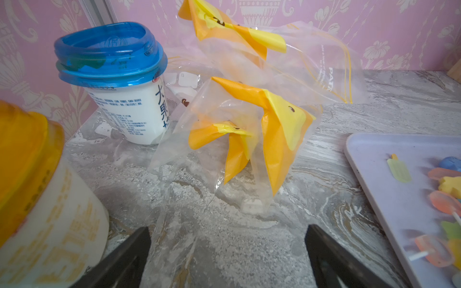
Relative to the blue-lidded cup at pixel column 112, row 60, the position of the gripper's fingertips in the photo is lower.
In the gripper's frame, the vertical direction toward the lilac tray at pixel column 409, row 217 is down.
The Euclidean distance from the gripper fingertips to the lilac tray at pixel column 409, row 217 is 0.183 meters.
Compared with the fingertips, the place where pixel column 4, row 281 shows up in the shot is lower.
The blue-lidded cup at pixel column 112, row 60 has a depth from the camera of 0.139 meters.
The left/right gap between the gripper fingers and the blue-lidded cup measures 0.100 meters left.
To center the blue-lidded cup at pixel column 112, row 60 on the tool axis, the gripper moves 0.100 meters left and 0.084 meters up.
